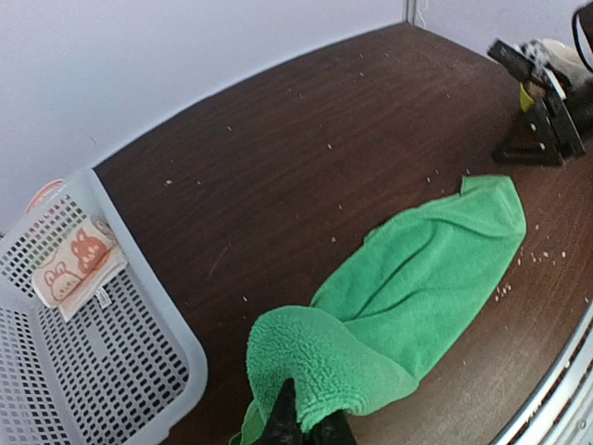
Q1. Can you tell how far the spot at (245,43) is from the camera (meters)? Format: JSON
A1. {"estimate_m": 0.555}

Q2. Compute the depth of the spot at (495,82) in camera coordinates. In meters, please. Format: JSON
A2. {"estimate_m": 0.522}

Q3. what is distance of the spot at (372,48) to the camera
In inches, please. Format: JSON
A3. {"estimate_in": 24.4}

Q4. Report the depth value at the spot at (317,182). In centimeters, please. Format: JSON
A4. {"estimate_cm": 41.3}

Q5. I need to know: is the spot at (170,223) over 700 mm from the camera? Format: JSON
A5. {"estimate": false}

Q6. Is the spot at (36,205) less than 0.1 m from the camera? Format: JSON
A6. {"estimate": false}

